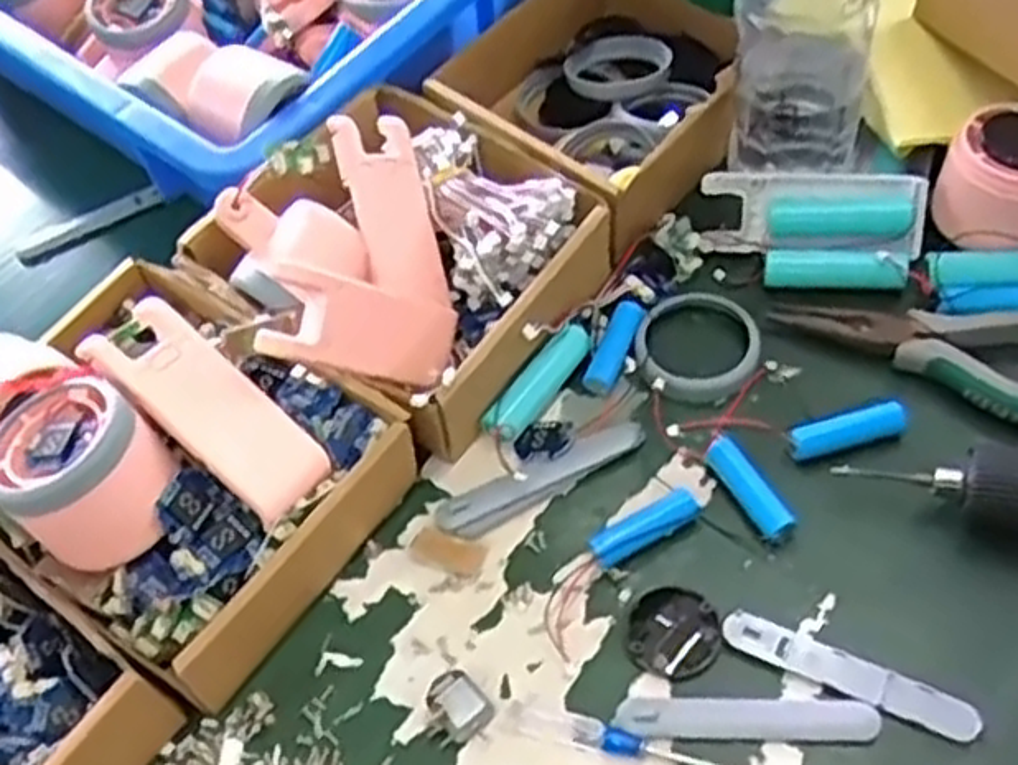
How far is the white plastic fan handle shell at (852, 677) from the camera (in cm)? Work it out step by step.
Edge pixels: (722, 623), (983, 729)
Physical size ≈ 10.7 cm
Size in pixels = √((983 - 722)² + (729 - 623)²) = 282 px
Focal length ≈ 1050 px
Distance from the camera = focal length · physical size / size in pixels = 1050 · 10.7 / 282 = 39.8 cm
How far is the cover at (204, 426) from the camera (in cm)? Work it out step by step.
Edge pixels: (90, 335), (287, 514)
Physical size ≈ 10.6 cm
Size in pixels = √((287 - 90)² + (514 - 335)²) = 266 px
Distance from the camera = focal length · physical size / size in pixels = 1050 · 10.6 / 266 = 41.8 cm
